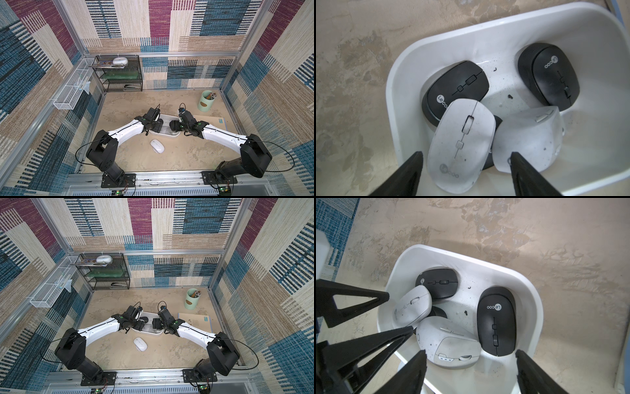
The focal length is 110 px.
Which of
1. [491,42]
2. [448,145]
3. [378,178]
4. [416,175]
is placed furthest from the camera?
[378,178]

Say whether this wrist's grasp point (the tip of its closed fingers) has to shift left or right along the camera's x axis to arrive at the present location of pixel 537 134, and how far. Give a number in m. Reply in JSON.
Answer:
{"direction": "right", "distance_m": 0.071}

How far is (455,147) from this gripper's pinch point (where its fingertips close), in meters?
0.017

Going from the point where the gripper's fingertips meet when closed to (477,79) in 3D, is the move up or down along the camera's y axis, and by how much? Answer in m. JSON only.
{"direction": "up", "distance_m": 0.070}

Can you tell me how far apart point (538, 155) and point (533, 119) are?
0.109ft

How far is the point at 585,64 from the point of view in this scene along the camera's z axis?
14.7 centimetres

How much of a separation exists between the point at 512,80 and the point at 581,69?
0.094 m

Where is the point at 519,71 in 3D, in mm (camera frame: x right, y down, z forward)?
(75, -32, 160)

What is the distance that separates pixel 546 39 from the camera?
15.3 cm

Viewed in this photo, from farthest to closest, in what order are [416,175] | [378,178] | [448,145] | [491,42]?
[378,178] → [491,42] → [448,145] → [416,175]

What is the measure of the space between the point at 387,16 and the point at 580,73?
294mm

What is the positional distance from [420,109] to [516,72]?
146mm

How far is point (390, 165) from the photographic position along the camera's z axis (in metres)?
0.155

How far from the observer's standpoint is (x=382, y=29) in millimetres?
164

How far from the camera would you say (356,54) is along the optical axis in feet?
0.529

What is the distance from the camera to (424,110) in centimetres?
13.7

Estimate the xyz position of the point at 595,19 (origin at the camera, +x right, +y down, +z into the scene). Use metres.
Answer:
(0.131, -0.072, 0.112)

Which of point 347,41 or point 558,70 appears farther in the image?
point 347,41

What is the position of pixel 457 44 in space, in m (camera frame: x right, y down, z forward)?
(-0.011, -0.052, 0.120)

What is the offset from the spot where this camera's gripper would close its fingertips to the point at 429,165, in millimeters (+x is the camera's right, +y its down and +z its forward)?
(-37, 13, 9)

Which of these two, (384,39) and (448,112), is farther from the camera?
(384,39)

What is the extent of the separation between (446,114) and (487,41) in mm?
92

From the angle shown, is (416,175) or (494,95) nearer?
(416,175)

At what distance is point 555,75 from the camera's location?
0.139 meters

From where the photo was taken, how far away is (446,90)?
136 millimetres

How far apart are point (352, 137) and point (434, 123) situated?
0.417 ft

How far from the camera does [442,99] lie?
0.133 metres
